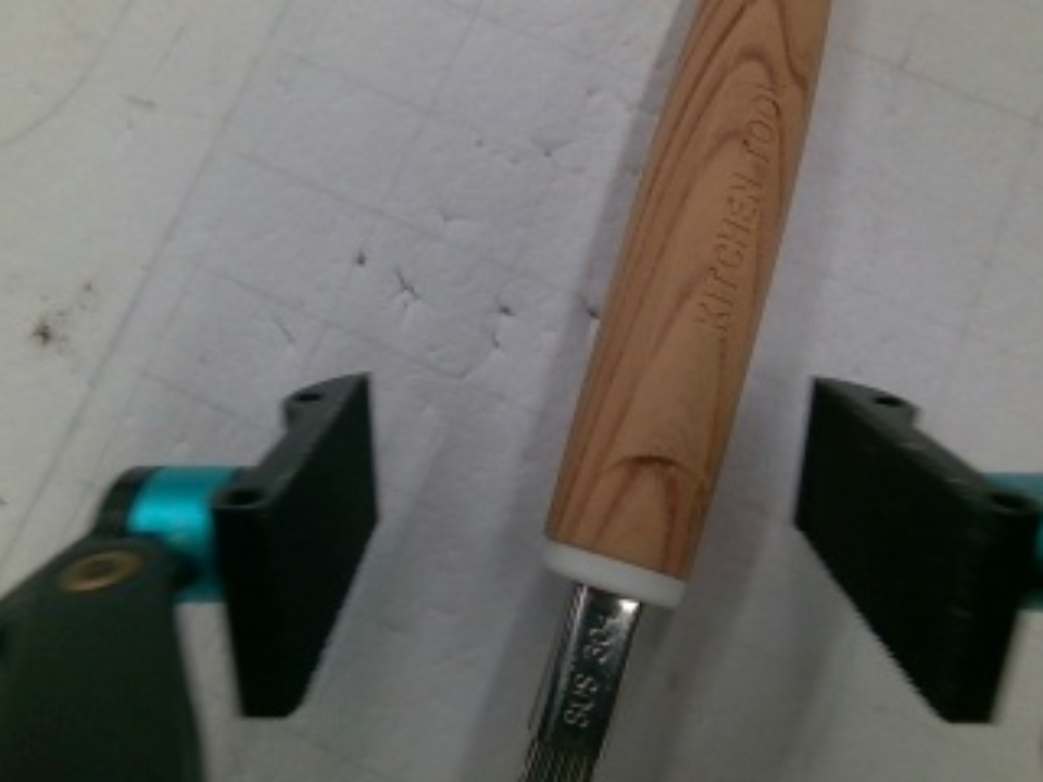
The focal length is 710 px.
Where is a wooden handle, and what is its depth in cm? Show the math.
Position in the image: (686, 294)
Edge pixels: (623, 253), (765, 293)
Apparent span = √((765 − 623)² + (293 − 253)²) = 148 px
Actual span ≈ 2.0 cm
Distance = focal length × actual span / apparent span = 710 × 2.0 / 148 = 9.6 cm
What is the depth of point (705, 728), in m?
0.107
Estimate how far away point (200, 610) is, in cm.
9.6
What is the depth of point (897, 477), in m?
0.074
